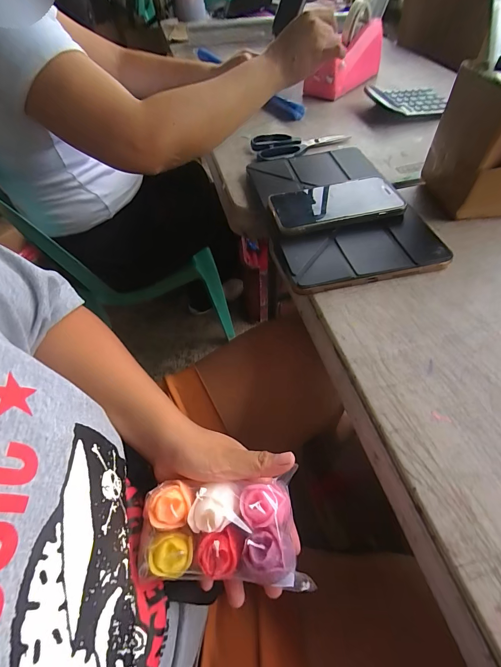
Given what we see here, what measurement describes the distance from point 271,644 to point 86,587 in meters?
0.199

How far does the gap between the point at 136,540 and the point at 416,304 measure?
0.334m

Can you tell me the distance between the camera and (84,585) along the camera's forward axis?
18.2cm

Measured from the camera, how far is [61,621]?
16.5 centimetres

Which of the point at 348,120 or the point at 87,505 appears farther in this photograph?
the point at 348,120

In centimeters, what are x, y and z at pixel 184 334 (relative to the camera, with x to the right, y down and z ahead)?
(-24.5, 0.5, 118.8)

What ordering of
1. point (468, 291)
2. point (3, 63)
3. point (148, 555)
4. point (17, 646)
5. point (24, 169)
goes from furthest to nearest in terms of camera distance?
1. point (24, 169)
2. point (3, 63)
3. point (468, 291)
4. point (148, 555)
5. point (17, 646)

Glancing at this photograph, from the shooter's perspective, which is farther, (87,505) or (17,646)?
(87,505)

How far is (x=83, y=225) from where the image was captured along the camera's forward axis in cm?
62.7

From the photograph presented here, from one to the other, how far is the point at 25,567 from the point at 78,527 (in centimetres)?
3.1

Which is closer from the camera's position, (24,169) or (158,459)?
(158,459)

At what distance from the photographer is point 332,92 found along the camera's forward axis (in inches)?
26.08

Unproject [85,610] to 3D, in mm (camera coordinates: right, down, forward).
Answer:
(-92, 154, 177)

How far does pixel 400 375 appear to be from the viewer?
0.282 m

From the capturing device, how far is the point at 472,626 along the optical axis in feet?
0.638

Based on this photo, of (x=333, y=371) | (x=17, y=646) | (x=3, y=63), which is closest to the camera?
(x=17, y=646)

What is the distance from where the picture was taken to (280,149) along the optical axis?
0.523m

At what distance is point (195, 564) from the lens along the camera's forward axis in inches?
9.11

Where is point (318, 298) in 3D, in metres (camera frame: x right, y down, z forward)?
(0.072, -0.037, 0.341)

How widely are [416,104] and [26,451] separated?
77.4 cm

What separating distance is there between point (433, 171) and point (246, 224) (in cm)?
27.5

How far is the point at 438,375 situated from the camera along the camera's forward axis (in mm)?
281

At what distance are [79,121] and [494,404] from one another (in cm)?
56.4
